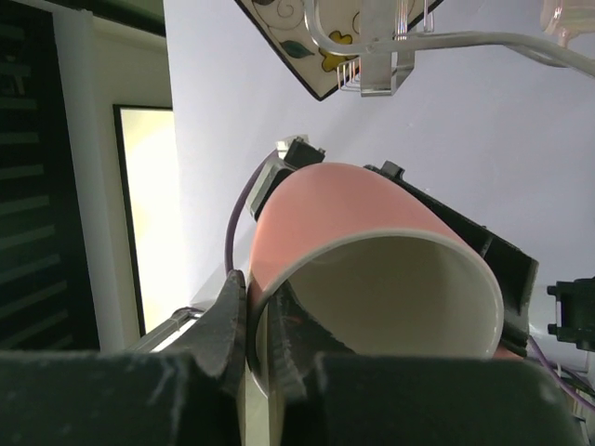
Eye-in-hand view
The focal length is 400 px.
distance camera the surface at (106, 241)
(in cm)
200
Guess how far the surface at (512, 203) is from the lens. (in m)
0.80
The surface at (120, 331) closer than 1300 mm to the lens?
no
